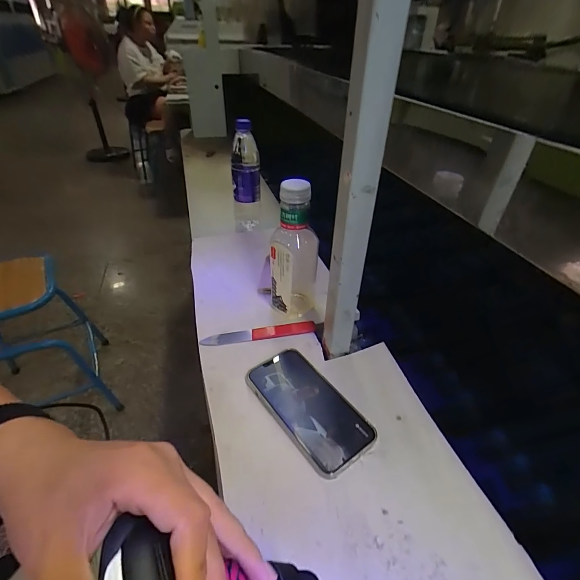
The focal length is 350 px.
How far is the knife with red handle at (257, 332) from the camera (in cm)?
51.4
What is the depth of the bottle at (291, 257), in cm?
50.8
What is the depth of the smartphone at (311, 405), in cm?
41.6
